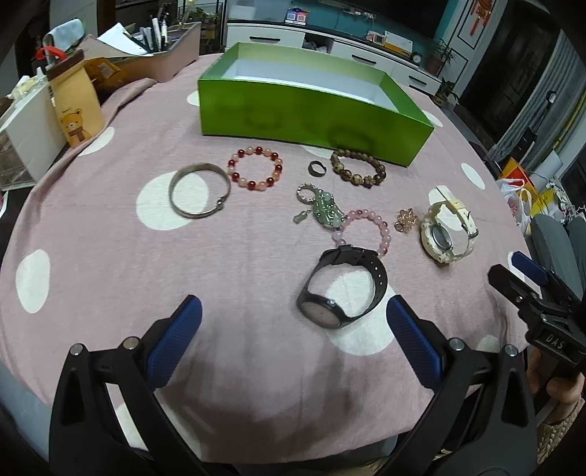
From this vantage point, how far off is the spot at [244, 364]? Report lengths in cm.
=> 12.9 centimeters
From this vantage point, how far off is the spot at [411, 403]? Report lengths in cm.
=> 12.5 centimeters
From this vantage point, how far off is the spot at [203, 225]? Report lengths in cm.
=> 17.7 centimeters
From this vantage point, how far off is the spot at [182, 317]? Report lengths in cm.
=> 8.7 centimeters
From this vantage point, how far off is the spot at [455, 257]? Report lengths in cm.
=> 18.1 centimeters
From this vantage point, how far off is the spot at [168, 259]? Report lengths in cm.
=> 15.5 centimeters
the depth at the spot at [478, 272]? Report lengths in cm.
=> 20.9 centimeters
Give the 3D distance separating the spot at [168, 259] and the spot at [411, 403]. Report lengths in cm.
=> 23.1 centimeters
